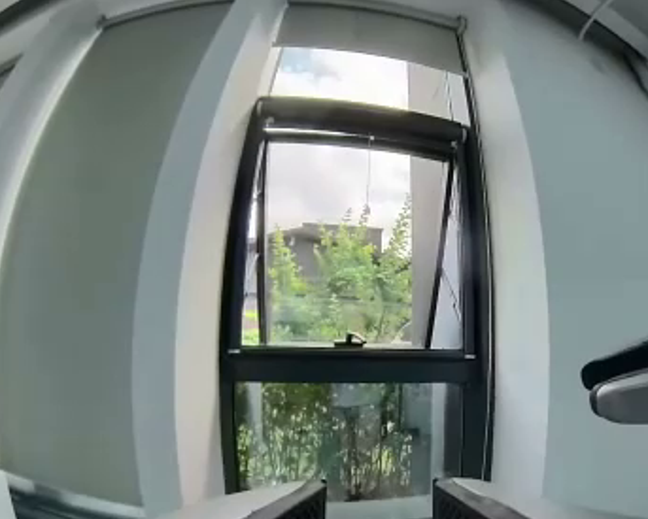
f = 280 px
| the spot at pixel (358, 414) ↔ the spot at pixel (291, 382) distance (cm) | 25 |
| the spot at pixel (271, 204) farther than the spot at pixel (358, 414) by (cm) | 20 |
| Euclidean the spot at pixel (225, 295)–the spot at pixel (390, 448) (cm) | 69 |
